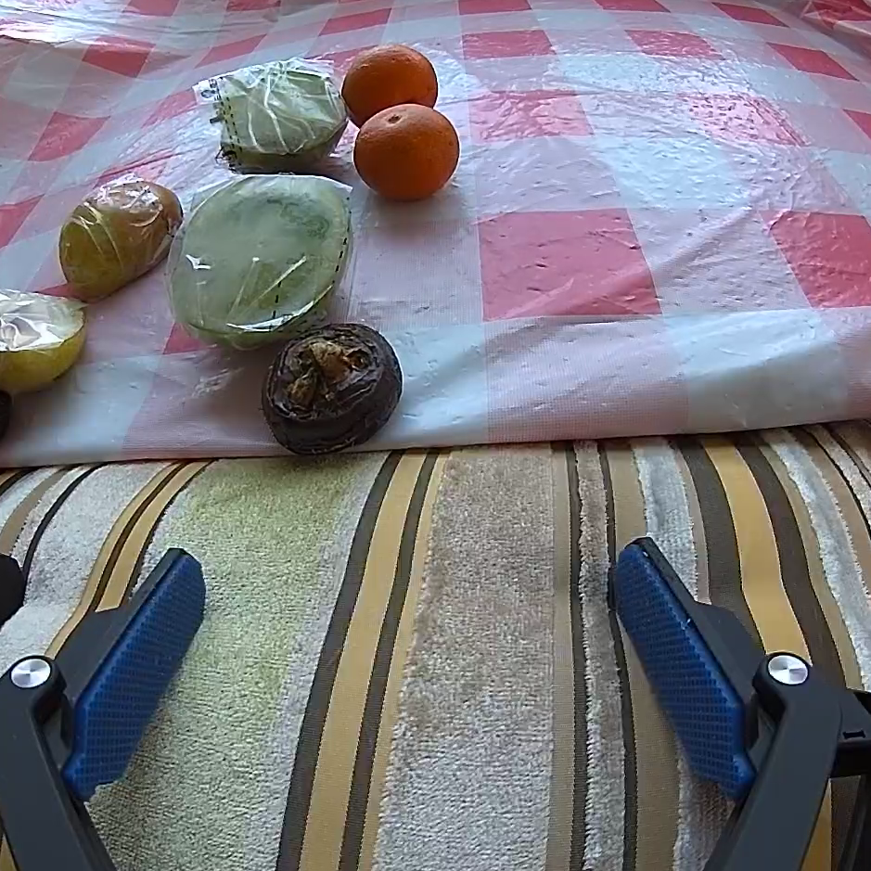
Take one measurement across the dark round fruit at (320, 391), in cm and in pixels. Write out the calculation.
Actual span ≈ 3.8 cm
Endpoints: (264, 410), (399, 365)
Apparent span = √((399 − 264)² + (410 − 365)²) = 142 px
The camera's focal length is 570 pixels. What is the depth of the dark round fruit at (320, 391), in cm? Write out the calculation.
Depth = focal length × actual span ÷ apparent span = 570 × 3.8 ÷ 142 = 15.3 cm
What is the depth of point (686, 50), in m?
0.286
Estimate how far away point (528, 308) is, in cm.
17.4
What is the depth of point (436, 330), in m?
0.175
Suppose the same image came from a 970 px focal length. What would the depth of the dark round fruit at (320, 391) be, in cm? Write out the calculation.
Depth = focal length × actual span ÷ apparent span = 970 × 3.8 ÷ 142 = 26.0 cm
